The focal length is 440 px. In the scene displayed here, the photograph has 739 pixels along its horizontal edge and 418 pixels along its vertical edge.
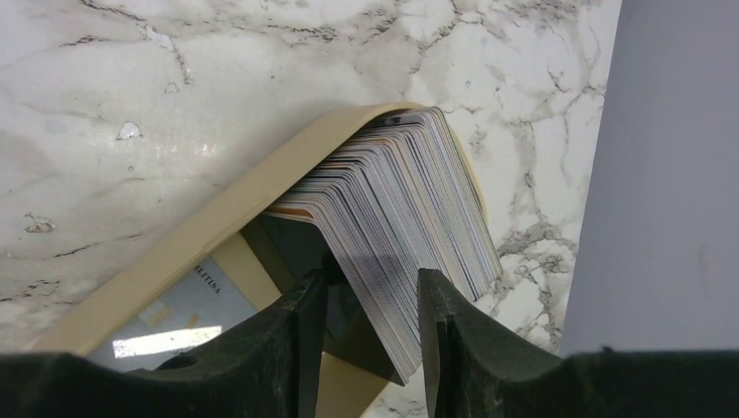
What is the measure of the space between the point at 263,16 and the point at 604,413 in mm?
181

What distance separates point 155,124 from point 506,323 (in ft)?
0.841

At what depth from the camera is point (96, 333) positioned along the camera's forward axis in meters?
0.124

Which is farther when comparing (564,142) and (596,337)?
(596,337)

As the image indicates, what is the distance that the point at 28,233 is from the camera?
143 mm

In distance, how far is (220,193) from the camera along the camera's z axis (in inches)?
6.73

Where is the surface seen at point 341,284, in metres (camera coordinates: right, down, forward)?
(-0.009, 0.026, 0.149)

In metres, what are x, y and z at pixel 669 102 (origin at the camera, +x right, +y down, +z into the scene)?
(0.236, -0.084, 0.330)

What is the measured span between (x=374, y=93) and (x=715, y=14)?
0.285 metres

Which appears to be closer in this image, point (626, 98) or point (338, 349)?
point (338, 349)

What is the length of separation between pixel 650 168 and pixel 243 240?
0.323 metres

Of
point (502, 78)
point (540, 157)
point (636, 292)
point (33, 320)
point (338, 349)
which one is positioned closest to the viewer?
point (33, 320)

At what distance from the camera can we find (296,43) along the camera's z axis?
185 millimetres

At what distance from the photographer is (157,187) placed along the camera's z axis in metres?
0.163

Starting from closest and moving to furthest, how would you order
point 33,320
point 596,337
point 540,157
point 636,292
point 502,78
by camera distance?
1. point 33,320
2. point 502,78
3. point 540,157
4. point 636,292
5. point 596,337

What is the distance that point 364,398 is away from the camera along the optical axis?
18.3 cm

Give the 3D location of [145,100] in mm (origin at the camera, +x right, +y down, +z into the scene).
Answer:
(-78, -38, 157)

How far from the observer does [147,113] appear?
6.20 inches

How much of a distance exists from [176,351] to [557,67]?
0.286 meters

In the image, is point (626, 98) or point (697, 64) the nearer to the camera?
point (697, 64)

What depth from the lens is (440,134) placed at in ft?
0.527

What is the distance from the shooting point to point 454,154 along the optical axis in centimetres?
16.6

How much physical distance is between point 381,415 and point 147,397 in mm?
229
